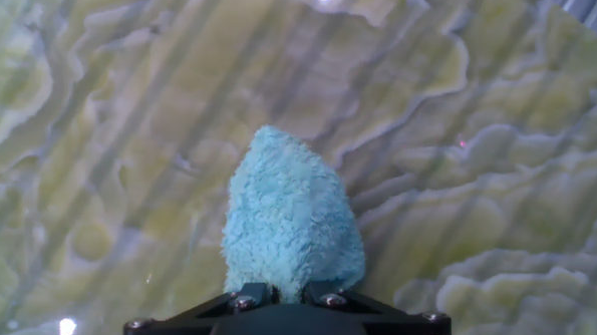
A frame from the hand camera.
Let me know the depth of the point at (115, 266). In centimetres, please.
32.1

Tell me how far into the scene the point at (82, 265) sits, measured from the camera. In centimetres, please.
31.9

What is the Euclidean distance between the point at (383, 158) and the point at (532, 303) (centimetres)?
16.1

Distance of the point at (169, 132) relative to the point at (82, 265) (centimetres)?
11.0

